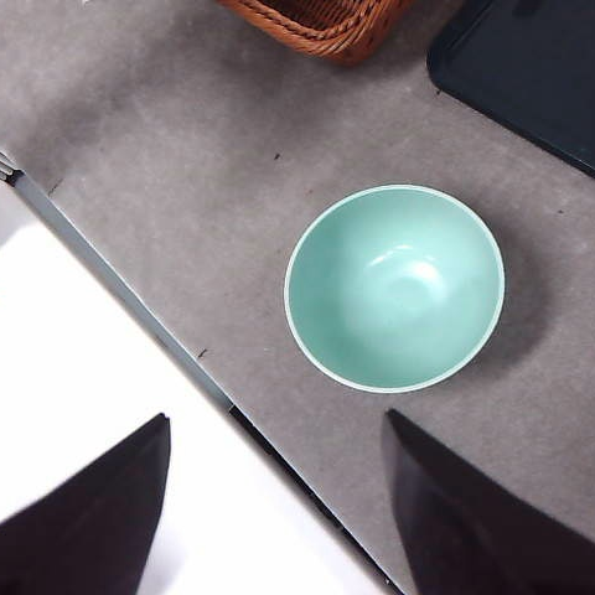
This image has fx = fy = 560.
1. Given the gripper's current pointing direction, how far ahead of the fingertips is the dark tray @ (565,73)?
28.0 cm
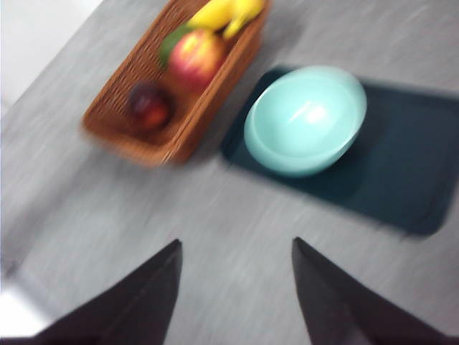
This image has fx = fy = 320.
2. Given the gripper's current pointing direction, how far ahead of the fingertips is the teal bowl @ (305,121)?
29.0 cm
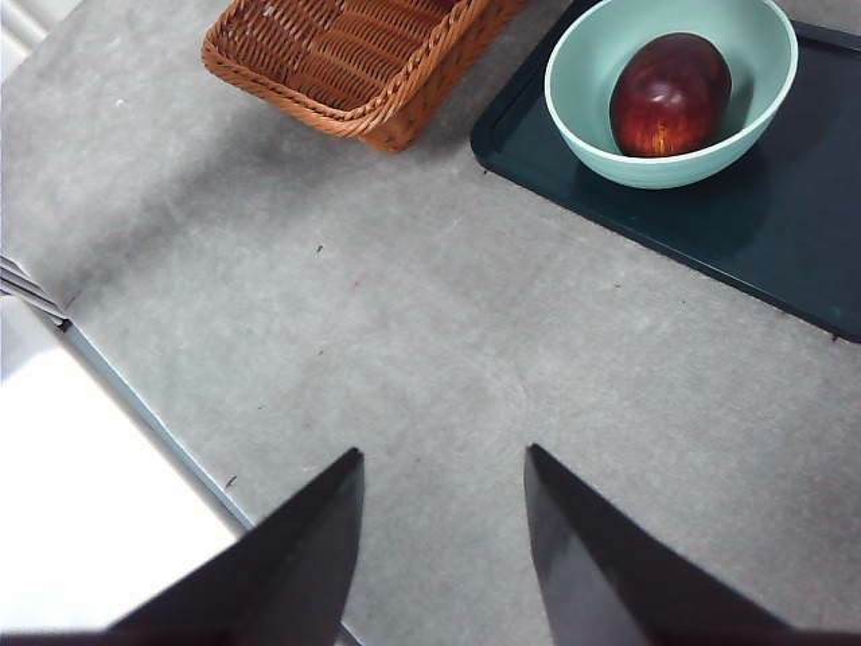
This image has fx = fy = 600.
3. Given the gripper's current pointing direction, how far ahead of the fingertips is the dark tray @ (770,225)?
20.7 cm
